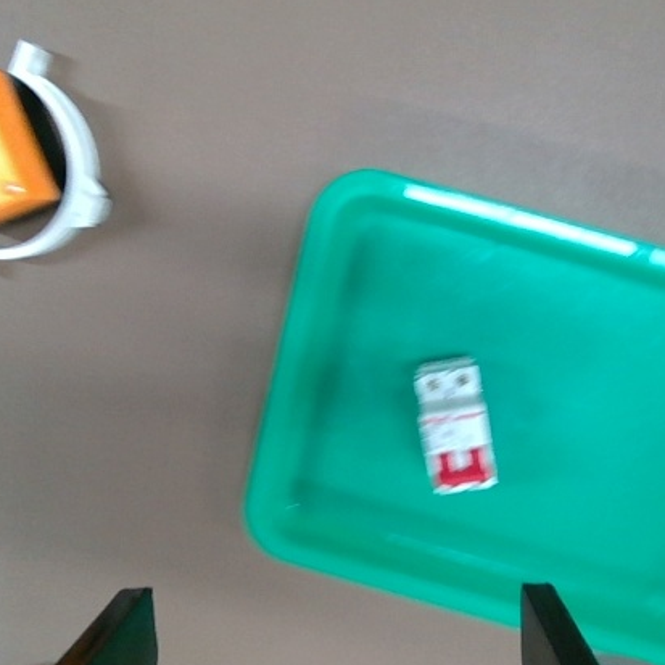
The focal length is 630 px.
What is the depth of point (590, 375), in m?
0.400
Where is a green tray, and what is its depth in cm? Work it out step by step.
Location: (662, 387)
Opposite edges: (494, 620), (599, 232)
Size in pixels = √((599 - 494)² + (620 - 232)²) = 402 px
Actual size ≈ 26.1 cm
Depth = focal length · actual size / size in pixels = 630 · 26.1 / 402 = 40.9 cm
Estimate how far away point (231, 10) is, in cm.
36.9
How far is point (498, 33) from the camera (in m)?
0.358
